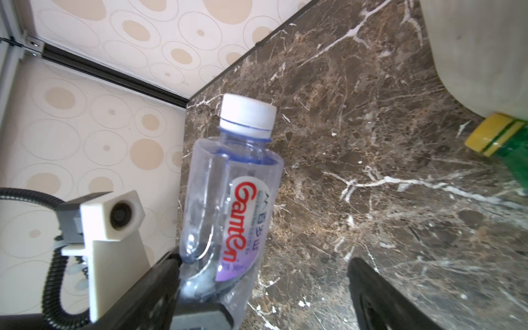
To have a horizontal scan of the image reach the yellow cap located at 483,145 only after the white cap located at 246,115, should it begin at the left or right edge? Left
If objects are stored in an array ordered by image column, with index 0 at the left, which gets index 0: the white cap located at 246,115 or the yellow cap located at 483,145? The white cap
